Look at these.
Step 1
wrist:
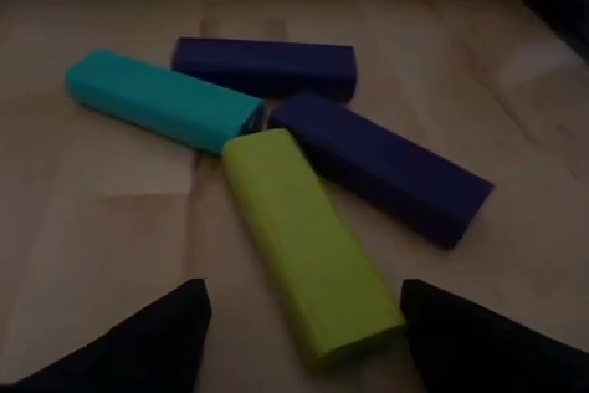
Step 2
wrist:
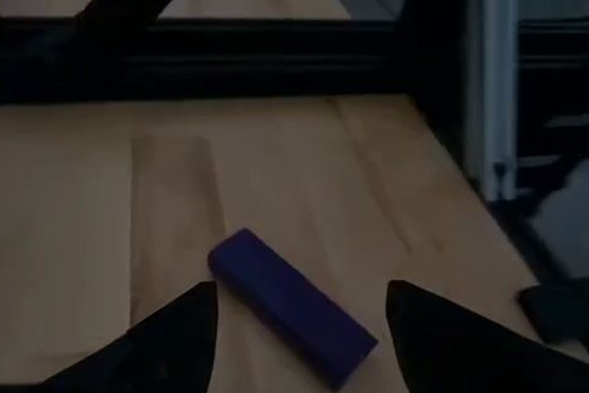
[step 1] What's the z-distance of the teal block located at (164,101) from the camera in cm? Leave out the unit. 14.2
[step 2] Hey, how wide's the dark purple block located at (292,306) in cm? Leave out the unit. 2.6
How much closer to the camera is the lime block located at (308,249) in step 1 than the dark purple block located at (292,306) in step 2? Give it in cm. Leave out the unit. 6.4
